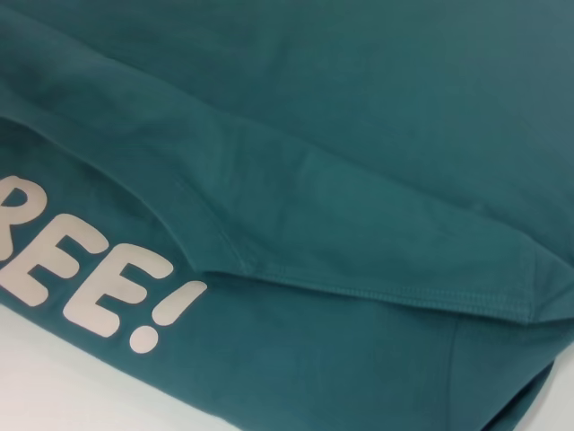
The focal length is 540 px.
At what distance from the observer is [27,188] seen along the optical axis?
1.034ft

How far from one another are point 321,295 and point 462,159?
0.450 ft

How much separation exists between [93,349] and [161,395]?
4.1 centimetres

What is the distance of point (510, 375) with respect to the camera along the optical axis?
0.899 ft

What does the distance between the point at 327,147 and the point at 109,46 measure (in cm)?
16.6

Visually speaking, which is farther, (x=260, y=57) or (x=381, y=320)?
(x=260, y=57)

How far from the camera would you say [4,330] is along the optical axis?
275mm

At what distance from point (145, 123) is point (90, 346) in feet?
0.46

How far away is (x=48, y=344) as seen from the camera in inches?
10.80

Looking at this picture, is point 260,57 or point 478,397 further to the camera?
point 260,57

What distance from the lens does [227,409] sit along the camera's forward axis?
0.865 feet

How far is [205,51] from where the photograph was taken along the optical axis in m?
0.38

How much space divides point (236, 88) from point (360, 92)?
0.276 feet

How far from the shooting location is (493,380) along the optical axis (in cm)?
27.1

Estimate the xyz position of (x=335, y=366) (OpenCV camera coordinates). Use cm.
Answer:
(2.1, 7.4, 26.8)

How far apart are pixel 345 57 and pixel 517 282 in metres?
0.20

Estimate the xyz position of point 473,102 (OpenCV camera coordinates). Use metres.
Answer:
(0.125, -0.078, 0.377)

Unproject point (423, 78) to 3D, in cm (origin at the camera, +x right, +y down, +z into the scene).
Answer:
(9.2, -9.7, 38.3)

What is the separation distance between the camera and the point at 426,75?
0.39 metres

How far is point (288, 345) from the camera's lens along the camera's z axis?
10.85 inches

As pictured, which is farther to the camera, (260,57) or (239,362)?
(260,57)
